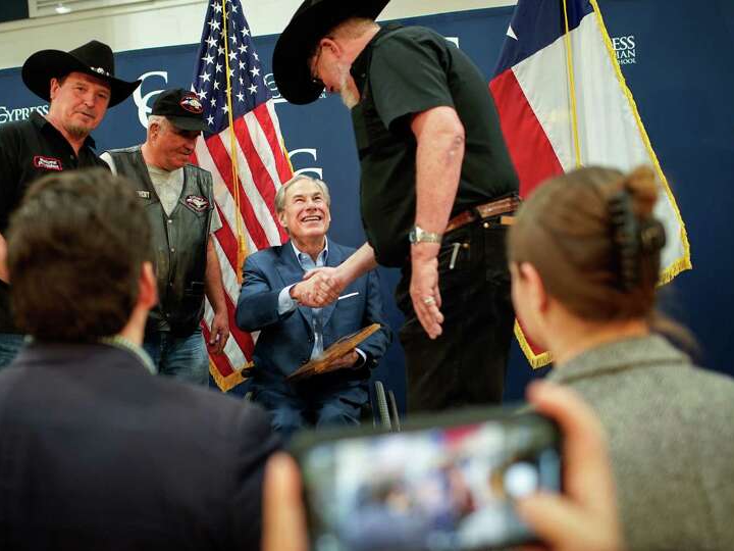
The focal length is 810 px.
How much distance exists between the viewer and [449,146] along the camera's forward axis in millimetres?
2067

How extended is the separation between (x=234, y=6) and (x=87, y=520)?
3564 mm

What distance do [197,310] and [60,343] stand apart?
2416mm

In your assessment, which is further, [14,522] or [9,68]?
[9,68]

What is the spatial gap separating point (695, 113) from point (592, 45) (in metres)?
0.69

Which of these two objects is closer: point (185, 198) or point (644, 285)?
point (644, 285)

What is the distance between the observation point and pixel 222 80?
158 inches

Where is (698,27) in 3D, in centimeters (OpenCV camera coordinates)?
(159, -119, 398)

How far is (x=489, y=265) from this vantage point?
6.86 ft

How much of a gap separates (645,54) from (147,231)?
3496 mm

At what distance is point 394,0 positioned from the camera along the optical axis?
14.7 feet

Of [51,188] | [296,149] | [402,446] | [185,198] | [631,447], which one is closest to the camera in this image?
[402,446]

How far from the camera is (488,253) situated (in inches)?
82.7

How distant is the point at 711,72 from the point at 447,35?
4.18 ft

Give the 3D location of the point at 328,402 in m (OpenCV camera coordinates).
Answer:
(-0.16, 0.53, 3.39)

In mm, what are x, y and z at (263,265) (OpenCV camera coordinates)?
(-472, -44, 3673)

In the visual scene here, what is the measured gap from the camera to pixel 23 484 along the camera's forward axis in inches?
36.1

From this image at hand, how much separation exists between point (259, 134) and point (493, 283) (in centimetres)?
218

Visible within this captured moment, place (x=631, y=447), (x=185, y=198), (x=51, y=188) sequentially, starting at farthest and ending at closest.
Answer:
(x=185, y=198), (x=51, y=188), (x=631, y=447)

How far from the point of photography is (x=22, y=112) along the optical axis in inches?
174

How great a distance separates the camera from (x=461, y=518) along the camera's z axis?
62cm

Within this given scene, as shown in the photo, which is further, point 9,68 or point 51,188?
point 9,68

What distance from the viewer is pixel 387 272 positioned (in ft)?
13.7
